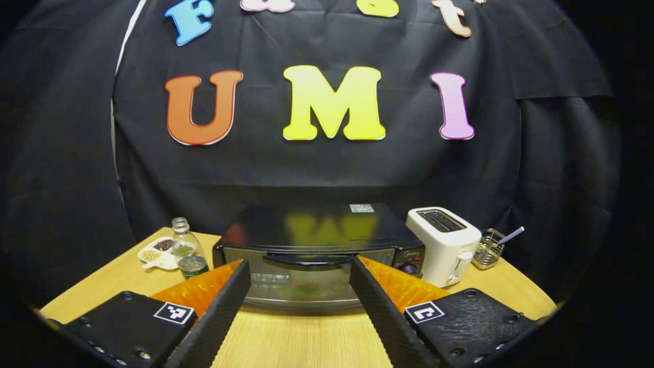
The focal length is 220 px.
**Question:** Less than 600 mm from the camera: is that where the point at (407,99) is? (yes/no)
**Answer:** no

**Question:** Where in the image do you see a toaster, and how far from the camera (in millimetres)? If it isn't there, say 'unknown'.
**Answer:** (443,244), 370 mm

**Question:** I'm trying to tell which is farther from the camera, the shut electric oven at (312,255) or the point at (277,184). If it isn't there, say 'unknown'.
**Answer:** Comparing the shut electric oven at (312,255) with the point at (277,184), the object at greater depth is the point at (277,184).

